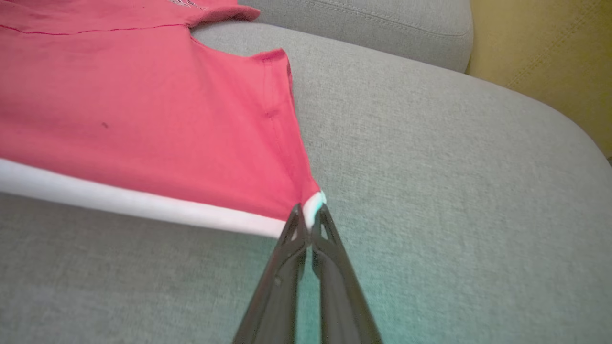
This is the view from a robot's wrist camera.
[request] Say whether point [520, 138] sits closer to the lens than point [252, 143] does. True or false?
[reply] false
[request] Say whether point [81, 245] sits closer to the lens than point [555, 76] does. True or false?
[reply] true
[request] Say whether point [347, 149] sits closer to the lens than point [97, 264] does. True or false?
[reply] false
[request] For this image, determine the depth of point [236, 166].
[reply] approx. 14.0 cm
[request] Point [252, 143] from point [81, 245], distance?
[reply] approx. 10.6 cm
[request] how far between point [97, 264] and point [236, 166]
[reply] approx. 8.6 cm
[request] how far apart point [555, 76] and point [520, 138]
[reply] approx. 18.2 cm
